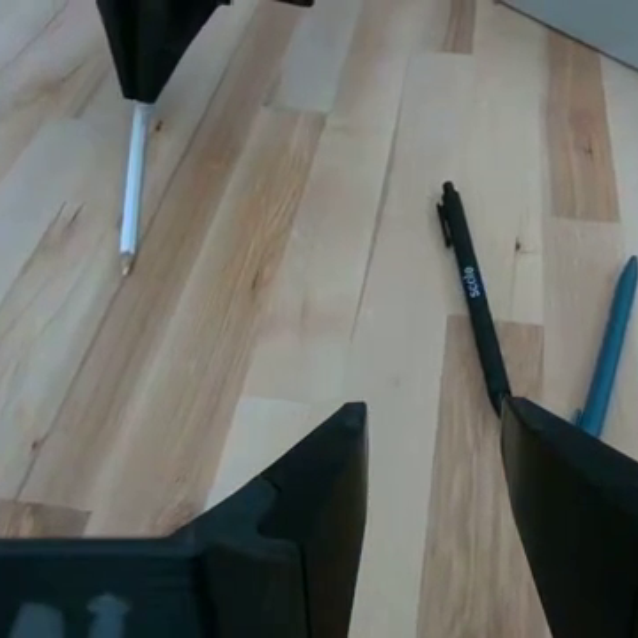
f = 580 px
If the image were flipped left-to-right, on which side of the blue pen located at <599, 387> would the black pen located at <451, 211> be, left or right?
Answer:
Right.
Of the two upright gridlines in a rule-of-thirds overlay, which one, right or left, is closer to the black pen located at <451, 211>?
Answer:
Right.
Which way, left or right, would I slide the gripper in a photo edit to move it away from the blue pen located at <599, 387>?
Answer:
Left.
